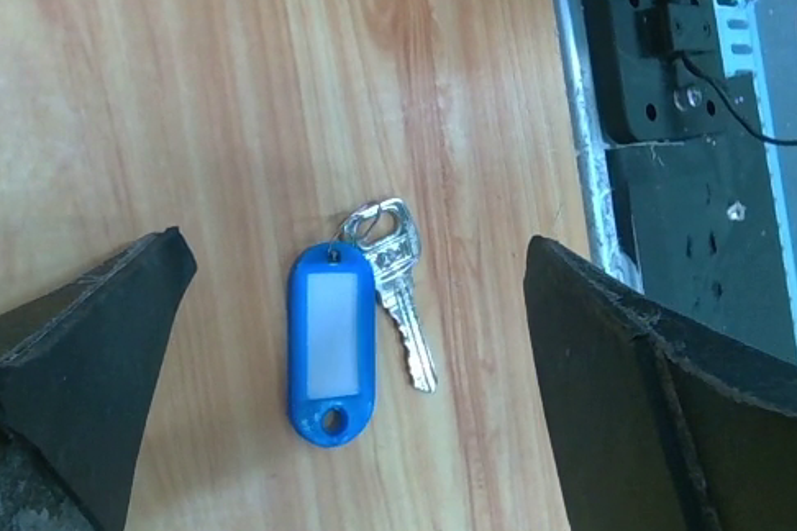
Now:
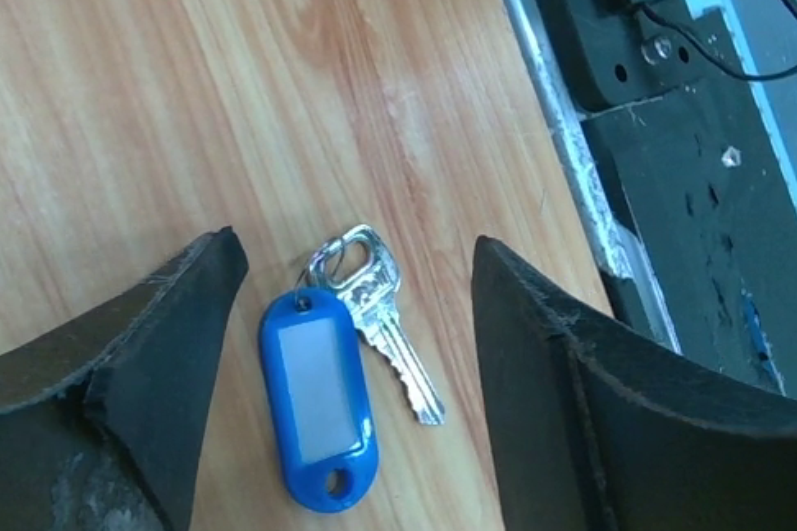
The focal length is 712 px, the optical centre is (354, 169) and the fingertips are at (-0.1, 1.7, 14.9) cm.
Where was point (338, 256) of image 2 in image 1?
[371, 221]
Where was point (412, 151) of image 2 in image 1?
[451, 142]
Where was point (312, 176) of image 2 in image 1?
[361, 144]
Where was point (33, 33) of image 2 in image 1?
out of view
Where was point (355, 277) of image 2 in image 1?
[382, 243]
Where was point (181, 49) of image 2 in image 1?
[268, 7]
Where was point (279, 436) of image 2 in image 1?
[291, 371]
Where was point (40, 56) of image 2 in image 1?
out of view
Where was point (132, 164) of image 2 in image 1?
[209, 99]
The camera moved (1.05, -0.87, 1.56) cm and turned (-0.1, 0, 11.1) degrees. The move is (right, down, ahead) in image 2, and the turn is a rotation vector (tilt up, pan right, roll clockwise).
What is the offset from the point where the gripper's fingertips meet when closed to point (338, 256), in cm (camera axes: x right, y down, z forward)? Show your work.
Same point in image 1: (371, 221)
Lens distortion: small
Corrected for the turn = (371, 221) rotated by (0.1, 0, -11.1) degrees = (381, 216)
Parallax in x = 381 - 338 = 43 px
Pixels from centre = 381 - 354 = 27 px
Depth = (focal length · move right - pixels from centre · move ahead) / parallax = (712 · 1.05 - 27 · 1.56) / 43 = (747.6 - 42.12) / 43 = 705.48 / 43 = 16.4 cm
Right of the camera = (x - centre x) · depth / focal length = (338 - 354) · 16.4 / 712 = -0.4 cm
Down from the camera = (y - centre y) · depth / focal length = (256 - 169) · 16.4 / 712 = 2.0 cm
From the fingertips = (right, down, depth) - fingertips = (-0.4, 2.0, 16.4) - (-0.1, 1.7, 14.9) = (-0.3, 0.3, 1.5) cm
Is that point where the fingertips would close? maybe
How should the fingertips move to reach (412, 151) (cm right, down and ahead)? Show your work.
Same point in image 1: (451, 142)
Lens distortion: small
Corrected for the turn = (451, 142) rotated by (0.1, 0, -11.1) degrees = (444, 123)
Parallax in x = 444 - 412 = 32 px
Pixels from centre = 444 - 354 = 90 px
Depth = (focal length · move right - pixels from centre · move ahead) / parallax = (712 · 1.05 - 90 · 1.56) / 32 = (747.6 - 140.4) / 32 = 607.2 / 32 = 19.0 cm
Right of the camera = (x - centre x) · depth / focal length = (412 - 354) · 19.0 / 712 = 1.5 cm
Down from the camera = (y - centre y) · depth / focal length = (151 - 169) · 19.0 / 712 = -0.5 cm
From the fingertips = (right, down, depth) - fingertips = (1.5, -0.5, 19.0) - (-0.1, 1.7, 14.9) = (1.6, -2.2, 4.1) cm
Is that point where the fingertips would close? no
